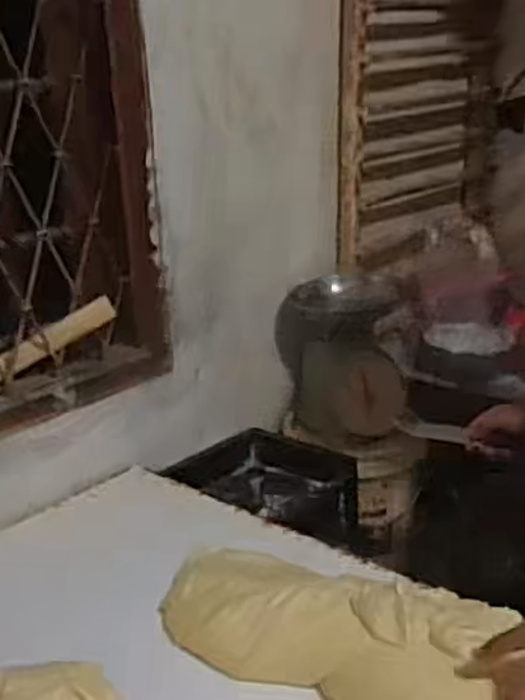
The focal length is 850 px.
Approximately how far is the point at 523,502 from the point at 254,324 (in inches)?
25.56

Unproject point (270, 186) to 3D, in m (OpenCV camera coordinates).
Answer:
(0.011, -0.329, 1.767)

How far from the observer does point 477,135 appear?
2.255 meters

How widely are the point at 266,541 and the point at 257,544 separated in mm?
16

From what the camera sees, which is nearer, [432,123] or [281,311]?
[281,311]

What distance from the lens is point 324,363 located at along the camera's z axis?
6.033 feet

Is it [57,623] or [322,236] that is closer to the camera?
[57,623]

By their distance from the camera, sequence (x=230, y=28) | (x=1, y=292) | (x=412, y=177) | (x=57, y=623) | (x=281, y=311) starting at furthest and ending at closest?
1. (x=412, y=177)
2. (x=281, y=311)
3. (x=230, y=28)
4. (x=1, y=292)
5. (x=57, y=623)

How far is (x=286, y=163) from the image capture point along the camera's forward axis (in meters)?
1.791

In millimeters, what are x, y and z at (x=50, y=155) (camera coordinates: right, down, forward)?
(-352, -317, 1404)

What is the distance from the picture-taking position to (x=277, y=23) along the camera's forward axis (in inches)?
65.26

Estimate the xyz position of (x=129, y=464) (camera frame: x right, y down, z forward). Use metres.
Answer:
(-0.251, 0.216, 1.559)

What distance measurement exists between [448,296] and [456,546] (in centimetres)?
58.9

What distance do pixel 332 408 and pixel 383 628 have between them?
887 mm

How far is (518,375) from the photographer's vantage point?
1933 mm

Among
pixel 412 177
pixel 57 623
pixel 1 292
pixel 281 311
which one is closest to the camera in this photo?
pixel 57 623

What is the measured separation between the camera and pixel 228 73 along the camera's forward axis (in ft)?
5.240

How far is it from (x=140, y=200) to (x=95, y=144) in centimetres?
12.3

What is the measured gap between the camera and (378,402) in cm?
180.7

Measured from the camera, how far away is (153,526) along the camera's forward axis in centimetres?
139.1

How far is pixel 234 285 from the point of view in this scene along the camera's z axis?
1.738 metres

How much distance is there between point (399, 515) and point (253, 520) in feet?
1.775
